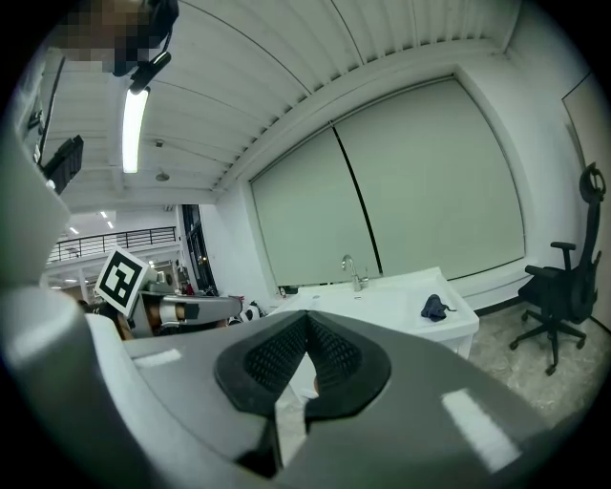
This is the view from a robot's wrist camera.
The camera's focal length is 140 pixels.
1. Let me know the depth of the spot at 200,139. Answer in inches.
53.2 in
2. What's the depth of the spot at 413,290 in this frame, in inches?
24.6 in
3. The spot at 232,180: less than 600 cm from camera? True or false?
True
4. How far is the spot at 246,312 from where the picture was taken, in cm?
198.5 cm
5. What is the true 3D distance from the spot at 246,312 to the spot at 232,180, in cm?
225.9 cm
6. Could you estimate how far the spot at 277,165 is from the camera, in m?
2.013 m
